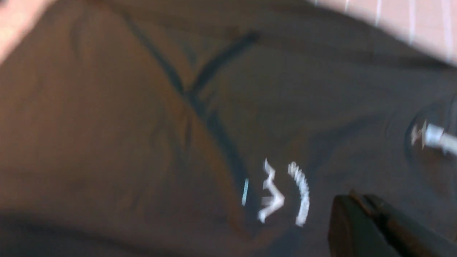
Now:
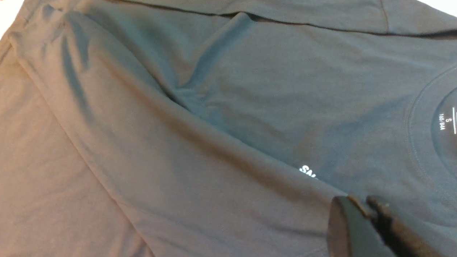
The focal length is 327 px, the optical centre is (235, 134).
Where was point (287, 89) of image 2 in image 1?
[281, 99]
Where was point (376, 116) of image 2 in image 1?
[357, 127]
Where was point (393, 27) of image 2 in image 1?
[376, 53]
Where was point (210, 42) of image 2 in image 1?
[214, 55]
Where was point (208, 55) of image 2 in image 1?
[212, 66]
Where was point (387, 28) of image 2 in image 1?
[370, 53]
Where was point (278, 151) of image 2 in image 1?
[270, 153]
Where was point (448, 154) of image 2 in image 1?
[417, 163]
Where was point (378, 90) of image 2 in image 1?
[360, 105]
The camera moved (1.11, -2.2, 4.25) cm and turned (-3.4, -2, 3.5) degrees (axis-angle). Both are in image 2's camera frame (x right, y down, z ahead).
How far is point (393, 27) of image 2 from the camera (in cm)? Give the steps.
Match in image 1: (376, 53)
Lens distortion: small
Corrected for the turn = (376, 53) rotated by (3.4, 2, -3.5) degrees = (386, 21)
Disparity in x = 386 - 393 = -7 px, too small to triangulate
Depth by eye ~ 40.1 cm
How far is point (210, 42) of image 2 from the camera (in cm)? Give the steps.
Match in image 1: (214, 55)
Lens distortion: small
Corrected for the turn = (214, 55) rotated by (3.4, 2, -3.5) degrees = (220, 35)
Disparity in x = 220 - 210 = 10 px
Pixels from centre = 220 - 235 = -15 px
Depth = (focal length * move right - pixels from centre * move ahead) / disparity = (327 * 1.11 - (-15) * 4.25) / 10 = (362.97 - (-63.75)) / 10 = 426.72 / 10 = 42.7 cm
